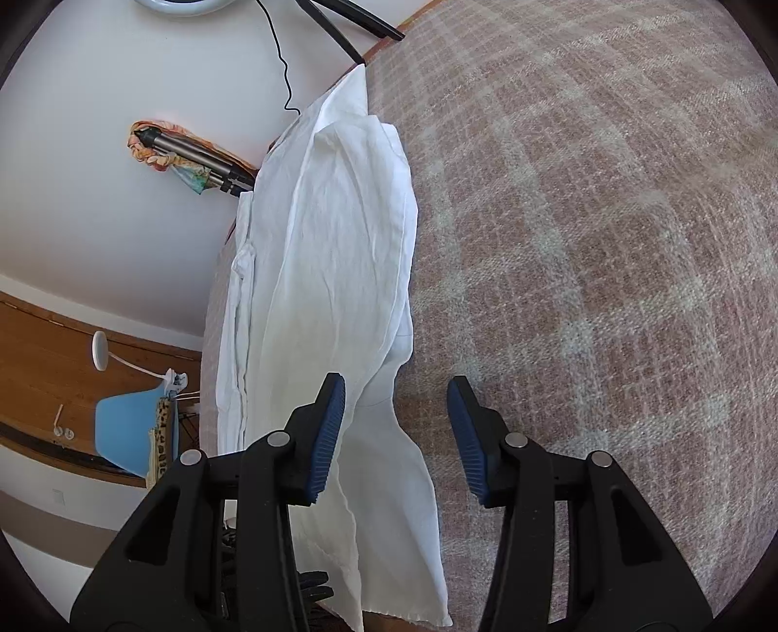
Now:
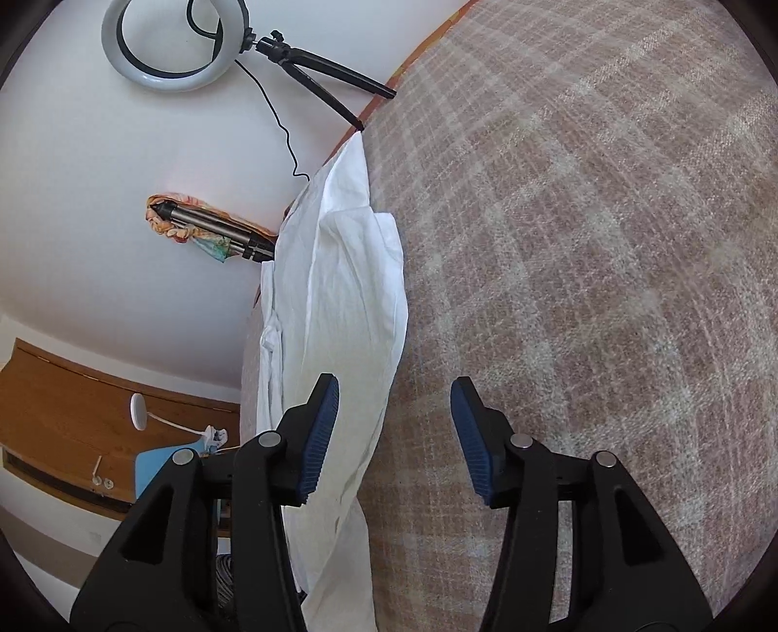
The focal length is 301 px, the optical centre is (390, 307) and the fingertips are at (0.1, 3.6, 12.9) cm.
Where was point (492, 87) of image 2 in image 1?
[506, 33]
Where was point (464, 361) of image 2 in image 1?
[466, 252]
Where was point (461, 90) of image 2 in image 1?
[475, 34]
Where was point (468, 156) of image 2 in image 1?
[478, 82]
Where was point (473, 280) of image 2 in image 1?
[477, 179]
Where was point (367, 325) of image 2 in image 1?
[365, 224]
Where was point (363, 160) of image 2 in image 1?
[364, 89]
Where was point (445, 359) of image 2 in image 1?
[443, 253]
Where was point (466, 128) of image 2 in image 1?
[477, 60]
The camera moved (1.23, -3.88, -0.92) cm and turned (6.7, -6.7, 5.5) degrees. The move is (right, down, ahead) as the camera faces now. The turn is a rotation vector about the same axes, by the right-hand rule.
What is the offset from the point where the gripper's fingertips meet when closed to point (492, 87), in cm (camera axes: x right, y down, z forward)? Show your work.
Match in image 1: (506, 33)
Lens distortion: too large to triangulate
Depth by eye ~ 15.5 cm
Right of the camera ~ 6.9 cm
Down from the camera ~ -14.9 cm
Offset = (right, down, depth) - fingertips = (6.9, -14.9, 15.5) - (0.1, 3.6, 12.9) = (6.8, -18.5, 2.6) cm
Would closing now pinch that exact spot? no
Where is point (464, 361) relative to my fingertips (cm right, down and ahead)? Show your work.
Match in image 1: (466, 252)
Lens distortion: small
With the camera's turn undone = (466, 252) rotated by (-6.7, 6.7, -5.5) degrees = (499, 278)
Disparity in y = 278 - 361 = -83 px
Pixels from centre = 278 - 307 = -29 px
Depth = (focal length * move down - pixels from centre * move ahead) / disparity = (301 * (-3.88) - (-29) * (-0.92)) / (-83) = (-1167.88 - 26.68) / (-83) = -1194.56 / (-83) = 14.4 cm
Right of the camera ~ 3.7 cm
Down from the camera ~ 2.7 cm
Offset = (right, down, depth) - fingertips = (3.7, 2.7, 14.4) - (0.1, 3.6, 12.9) = (3.6, -0.9, 1.5) cm
Would closing now pinch that exact spot? no
